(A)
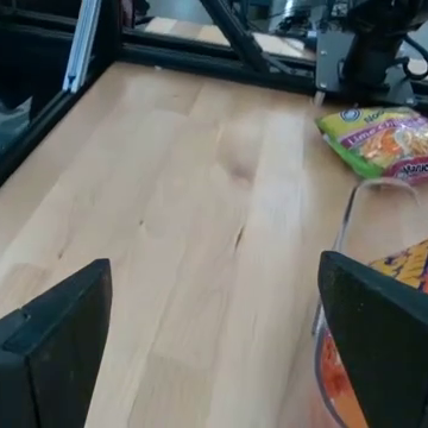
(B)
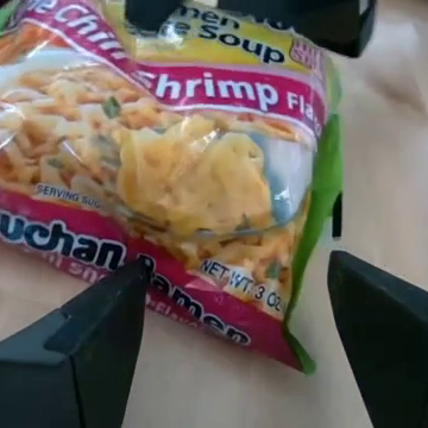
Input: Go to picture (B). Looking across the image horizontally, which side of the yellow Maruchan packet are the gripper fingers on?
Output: Right.
